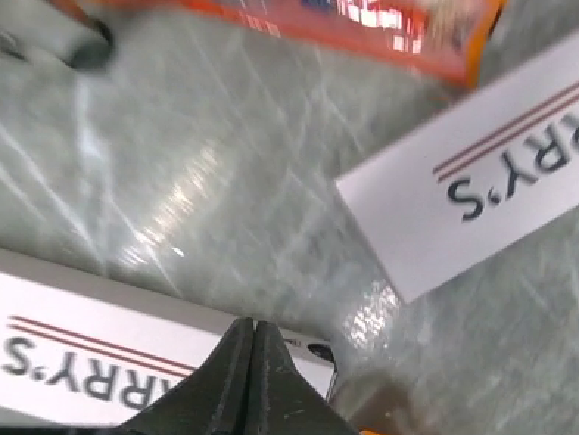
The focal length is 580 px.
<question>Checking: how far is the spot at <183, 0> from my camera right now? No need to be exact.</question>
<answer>about 24 cm</answer>
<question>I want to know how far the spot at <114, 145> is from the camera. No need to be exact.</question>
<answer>about 26 cm</answer>
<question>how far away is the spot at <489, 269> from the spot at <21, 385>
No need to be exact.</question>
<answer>about 21 cm</answer>
